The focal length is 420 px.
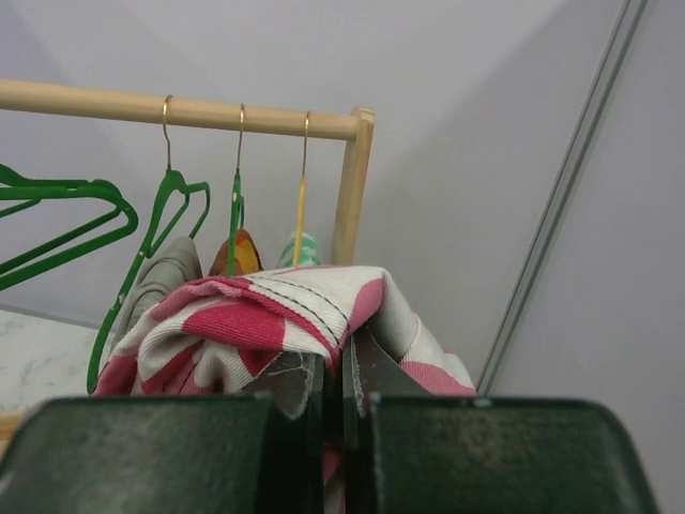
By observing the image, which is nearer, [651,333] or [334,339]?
[334,339]

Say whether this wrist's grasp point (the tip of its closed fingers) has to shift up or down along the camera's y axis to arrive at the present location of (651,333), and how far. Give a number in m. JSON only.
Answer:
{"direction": "down", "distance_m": 0.065}

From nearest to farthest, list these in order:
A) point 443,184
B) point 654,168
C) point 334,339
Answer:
point 334,339
point 654,168
point 443,184

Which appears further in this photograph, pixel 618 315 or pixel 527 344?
pixel 527 344

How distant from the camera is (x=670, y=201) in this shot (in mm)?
484

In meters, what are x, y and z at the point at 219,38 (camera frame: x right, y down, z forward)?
(-0.199, -0.363, 0.686)

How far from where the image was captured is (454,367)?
146 mm

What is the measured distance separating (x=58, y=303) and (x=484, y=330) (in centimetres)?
97.3

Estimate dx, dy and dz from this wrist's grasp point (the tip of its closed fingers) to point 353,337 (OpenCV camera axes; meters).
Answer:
(0.005, 0.000, -0.040)

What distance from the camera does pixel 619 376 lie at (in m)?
0.511

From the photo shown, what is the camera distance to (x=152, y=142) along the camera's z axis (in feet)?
2.570

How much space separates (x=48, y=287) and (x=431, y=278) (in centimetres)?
86.8

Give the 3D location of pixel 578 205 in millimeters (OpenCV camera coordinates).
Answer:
(392, -87, 683)

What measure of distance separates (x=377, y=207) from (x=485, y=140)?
219 millimetres

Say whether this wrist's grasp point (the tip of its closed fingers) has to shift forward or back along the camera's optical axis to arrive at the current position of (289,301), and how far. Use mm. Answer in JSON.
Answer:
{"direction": "back", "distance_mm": 44}

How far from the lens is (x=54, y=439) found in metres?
0.032

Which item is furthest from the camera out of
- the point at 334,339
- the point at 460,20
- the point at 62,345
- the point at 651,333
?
the point at 62,345

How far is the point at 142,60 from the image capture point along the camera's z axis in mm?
713

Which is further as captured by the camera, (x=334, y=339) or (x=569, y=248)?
(x=569, y=248)

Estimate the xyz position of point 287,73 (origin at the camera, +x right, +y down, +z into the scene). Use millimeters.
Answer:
(-89, -310, 699)

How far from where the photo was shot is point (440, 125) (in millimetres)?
709

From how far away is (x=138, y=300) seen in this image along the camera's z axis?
457 mm

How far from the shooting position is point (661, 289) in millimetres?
469

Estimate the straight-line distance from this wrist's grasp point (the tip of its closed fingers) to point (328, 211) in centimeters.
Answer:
65.9

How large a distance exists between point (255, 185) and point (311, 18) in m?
0.302

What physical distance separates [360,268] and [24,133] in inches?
37.34

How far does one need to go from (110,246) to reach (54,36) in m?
0.400
